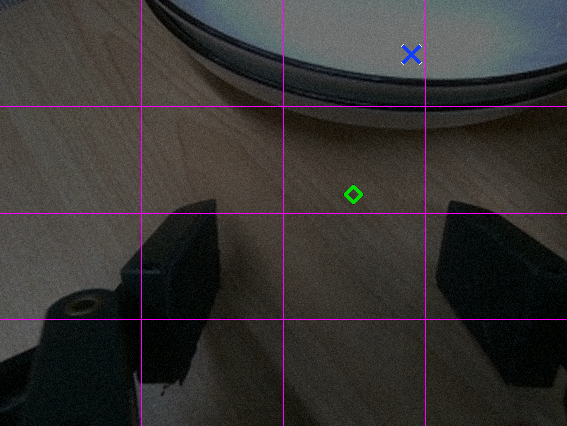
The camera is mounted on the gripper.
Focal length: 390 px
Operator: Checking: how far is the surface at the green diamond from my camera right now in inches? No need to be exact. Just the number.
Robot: 5
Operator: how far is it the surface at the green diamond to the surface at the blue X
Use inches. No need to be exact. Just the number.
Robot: 2
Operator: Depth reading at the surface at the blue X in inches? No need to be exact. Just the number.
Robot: 5
